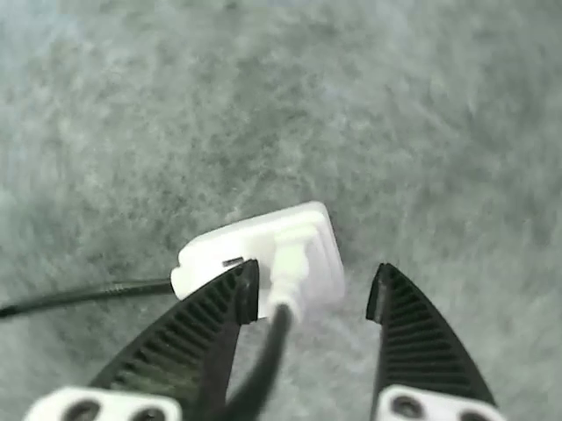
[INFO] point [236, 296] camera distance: 10.9 centimetres.
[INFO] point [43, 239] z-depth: 15.7 centimetres.
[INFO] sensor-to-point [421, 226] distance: 14.1 centimetres.
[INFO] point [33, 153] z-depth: 15.3 centimetres.
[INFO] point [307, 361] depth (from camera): 15.6 centimetres.
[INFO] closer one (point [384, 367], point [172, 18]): Point [384, 367].
